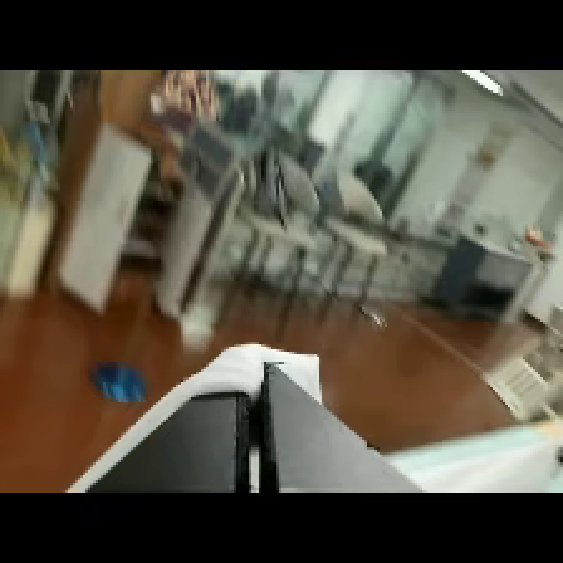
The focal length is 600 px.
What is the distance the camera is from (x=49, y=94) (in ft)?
6.160

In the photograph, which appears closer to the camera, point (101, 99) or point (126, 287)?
point (101, 99)

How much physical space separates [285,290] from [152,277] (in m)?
1.019

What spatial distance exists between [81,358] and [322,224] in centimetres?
178.7

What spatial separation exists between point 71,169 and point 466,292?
3.248 metres

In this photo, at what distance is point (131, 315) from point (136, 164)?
638 millimetres

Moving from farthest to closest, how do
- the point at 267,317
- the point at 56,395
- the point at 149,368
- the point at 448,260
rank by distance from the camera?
1. the point at 448,260
2. the point at 267,317
3. the point at 149,368
4. the point at 56,395

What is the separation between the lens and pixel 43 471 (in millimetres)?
1447

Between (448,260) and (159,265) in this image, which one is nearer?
(159,265)

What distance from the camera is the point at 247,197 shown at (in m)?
2.751

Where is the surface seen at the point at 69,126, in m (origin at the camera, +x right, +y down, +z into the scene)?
(-0.635, -0.541, 1.988)

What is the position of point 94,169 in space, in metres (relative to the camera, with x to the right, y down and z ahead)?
(-0.563, -0.408, 2.027)

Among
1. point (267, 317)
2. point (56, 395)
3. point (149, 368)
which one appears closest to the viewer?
point (56, 395)

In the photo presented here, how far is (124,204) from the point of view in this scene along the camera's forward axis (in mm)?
2032

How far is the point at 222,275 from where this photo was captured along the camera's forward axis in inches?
114.40

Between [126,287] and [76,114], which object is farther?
[126,287]

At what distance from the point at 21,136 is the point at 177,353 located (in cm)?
92.0

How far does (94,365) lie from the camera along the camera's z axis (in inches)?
76.27

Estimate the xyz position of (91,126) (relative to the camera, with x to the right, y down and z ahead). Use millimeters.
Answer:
(-568, -548, 2013)

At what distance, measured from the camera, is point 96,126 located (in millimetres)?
2018

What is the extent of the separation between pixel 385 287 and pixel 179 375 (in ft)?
7.967

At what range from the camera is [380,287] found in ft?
13.814

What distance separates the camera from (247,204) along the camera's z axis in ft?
9.090
